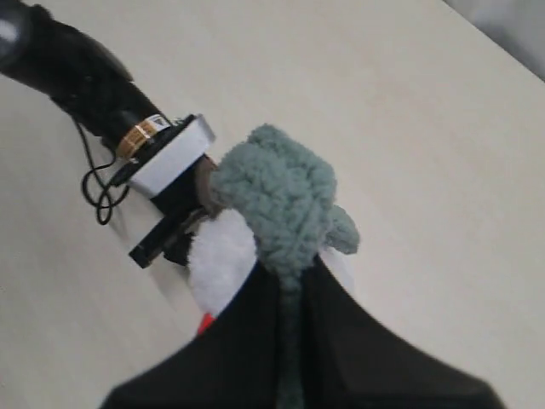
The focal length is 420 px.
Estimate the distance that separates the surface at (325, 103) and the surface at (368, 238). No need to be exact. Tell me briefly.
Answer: Approximately 17 cm.
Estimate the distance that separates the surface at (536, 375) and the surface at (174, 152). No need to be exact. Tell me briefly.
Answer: Approximately 40 cm.
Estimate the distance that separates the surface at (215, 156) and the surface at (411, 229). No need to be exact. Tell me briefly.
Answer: Approximately 24 cm.
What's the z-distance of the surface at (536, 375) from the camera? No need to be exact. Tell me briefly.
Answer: 40 cm from the camera.
